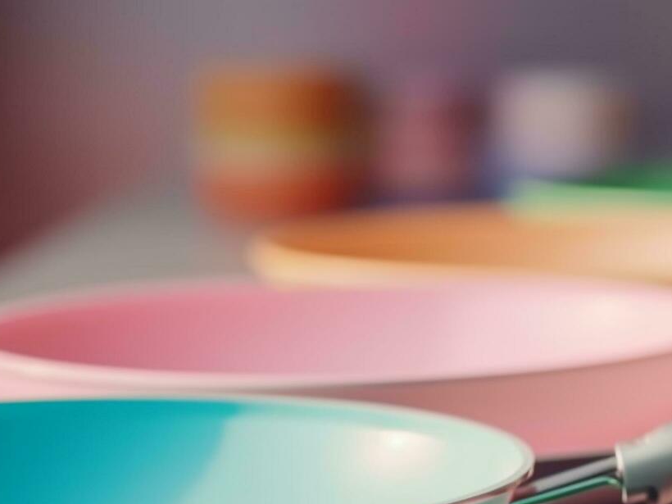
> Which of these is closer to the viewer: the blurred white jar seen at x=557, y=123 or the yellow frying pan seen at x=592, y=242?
the yellow frying pan
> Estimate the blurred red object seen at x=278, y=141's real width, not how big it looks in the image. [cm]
approximately 9.4 centimeters
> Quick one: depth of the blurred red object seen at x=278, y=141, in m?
approximately 1.722 meters
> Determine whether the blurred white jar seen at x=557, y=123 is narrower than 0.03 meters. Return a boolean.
false
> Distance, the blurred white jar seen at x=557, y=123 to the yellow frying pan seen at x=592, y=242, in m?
approximately 0.529 meters
